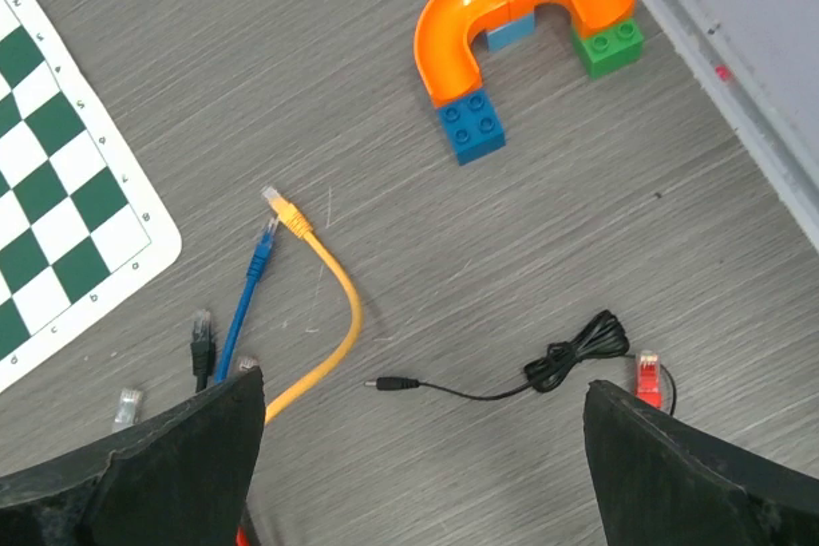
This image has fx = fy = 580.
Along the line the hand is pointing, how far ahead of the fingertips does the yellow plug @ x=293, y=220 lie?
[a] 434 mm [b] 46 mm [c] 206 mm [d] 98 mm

c

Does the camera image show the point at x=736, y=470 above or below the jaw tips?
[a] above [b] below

b

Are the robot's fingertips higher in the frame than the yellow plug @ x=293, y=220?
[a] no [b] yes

a

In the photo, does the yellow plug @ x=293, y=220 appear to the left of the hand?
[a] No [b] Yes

b

